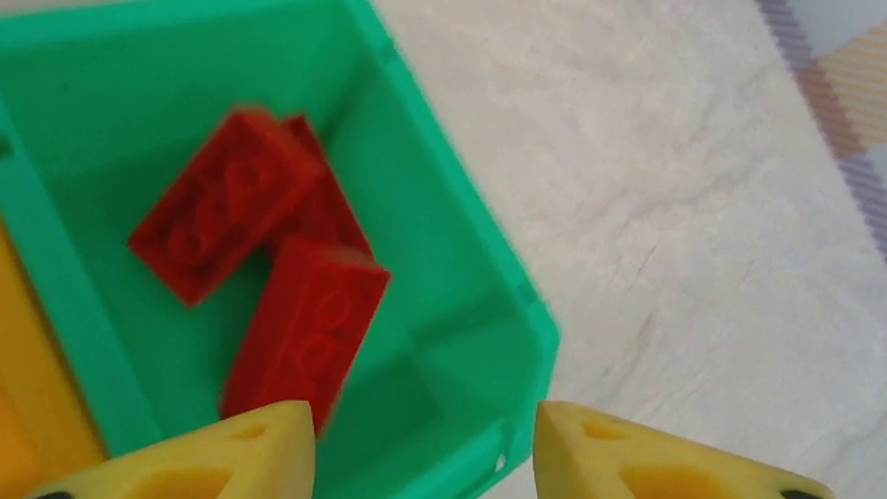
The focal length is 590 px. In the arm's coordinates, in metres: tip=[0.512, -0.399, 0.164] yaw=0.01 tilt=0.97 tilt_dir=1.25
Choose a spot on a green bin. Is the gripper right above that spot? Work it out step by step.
Green bin: pixel (450, 242)
Spot straight below the gripper: (257, 464)
Offset right in the picture ~ 0.043 m
Offset up in the picture ~ 0.067 m
Picture right, in the arm's axes = (cos(yaw), sin(yaw)) = (cos(0.01), sin(0.01)) = (1.000, 0.010)
Picture up, in the arm's axes = (-sin(yaw), cos(yaw)) = (-0.010, 1.000)
Move = offset right * picture right + offset up * picture up = 0.043 * (1.000, 0.010) + 0.067 * (-0.010, 1.000) = (0.042, 0.067) m
New position = tip + move = (0.512, -0.399) + (0.042, 0.067) = (0.554, -0.332) m
Distance to move = sqrt(0.042**2 + 0.067**2) = 0.079 m
Lined up (within 0.02 m)? 0.079 >= 0.02, so no
